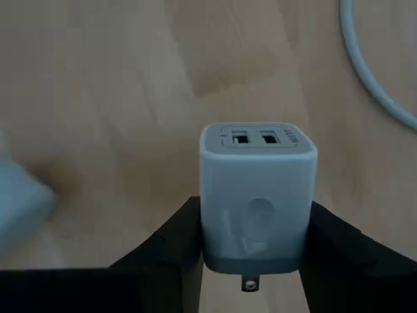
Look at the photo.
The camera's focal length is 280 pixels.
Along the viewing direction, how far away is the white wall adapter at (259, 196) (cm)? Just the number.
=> 7.4
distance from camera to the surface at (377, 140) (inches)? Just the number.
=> 4.6
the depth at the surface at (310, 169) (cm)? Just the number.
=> 7.2
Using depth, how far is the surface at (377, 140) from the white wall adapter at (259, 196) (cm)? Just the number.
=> 7.4
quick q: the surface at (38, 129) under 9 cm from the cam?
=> no
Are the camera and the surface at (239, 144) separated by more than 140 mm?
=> no
